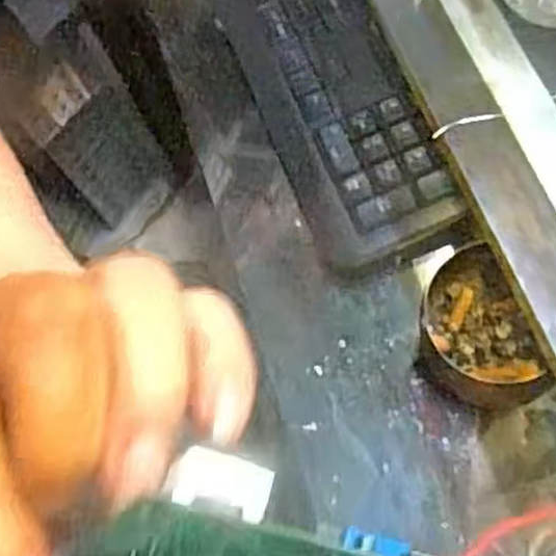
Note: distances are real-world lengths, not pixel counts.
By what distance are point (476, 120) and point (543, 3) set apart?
0.07 meters

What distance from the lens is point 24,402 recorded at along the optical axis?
0.17 meters

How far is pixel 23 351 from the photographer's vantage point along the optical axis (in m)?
0.17

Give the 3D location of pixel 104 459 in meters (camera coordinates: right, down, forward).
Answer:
(-0.035, 0.037, 0.179)

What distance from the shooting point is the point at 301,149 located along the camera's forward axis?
0.48 m

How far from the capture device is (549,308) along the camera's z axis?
308 mm

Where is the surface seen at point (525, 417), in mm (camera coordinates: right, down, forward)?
(130, 72, 410)

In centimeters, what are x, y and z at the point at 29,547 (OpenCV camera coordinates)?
(-4.9, 5.3, 17.7)

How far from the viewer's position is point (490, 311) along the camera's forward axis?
0.42 m

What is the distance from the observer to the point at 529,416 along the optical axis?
40.9 cm

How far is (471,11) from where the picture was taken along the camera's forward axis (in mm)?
370

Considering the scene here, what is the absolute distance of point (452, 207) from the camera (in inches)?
17.20

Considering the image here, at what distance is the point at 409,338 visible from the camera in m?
0.43
